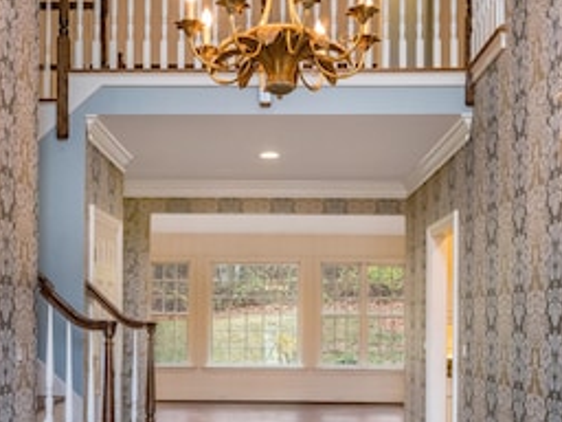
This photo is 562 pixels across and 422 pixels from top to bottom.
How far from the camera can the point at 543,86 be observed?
13.2 feet

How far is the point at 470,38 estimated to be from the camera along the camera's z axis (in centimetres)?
545

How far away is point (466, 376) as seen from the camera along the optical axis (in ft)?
18.0

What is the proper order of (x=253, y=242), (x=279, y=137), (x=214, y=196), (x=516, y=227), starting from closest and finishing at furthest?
(x=516, y=227) < (x=279, y=137) < (x=214, y=196) < (x=253, y=242)

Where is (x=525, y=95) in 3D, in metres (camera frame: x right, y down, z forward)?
(1.23, -0.57, 4.28)

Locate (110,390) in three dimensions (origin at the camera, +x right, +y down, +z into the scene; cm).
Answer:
(-85, 89, 399)

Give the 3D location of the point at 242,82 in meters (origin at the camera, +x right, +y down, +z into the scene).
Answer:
(-0.17, -0.55, 3.67)

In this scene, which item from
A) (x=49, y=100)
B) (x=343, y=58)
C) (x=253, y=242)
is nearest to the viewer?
(x=343, y=58)

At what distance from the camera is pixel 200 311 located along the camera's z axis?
39.4 feet

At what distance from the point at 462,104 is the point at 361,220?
6411 mm

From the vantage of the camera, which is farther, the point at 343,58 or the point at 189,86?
the point at 189,86

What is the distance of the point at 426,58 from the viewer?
20.4 feet

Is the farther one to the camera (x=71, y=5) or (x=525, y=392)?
(x=71, y=5)

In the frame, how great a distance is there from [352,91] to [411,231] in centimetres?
282

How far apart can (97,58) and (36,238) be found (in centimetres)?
180

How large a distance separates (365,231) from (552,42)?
26.7ft

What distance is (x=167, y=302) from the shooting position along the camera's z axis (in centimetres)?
1206

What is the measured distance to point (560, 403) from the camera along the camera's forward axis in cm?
363

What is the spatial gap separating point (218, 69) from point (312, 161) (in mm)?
3625

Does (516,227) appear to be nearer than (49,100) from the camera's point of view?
Yes

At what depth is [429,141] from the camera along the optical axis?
6318 millimetres

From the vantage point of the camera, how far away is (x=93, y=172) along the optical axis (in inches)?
225

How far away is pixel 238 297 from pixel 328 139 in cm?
612
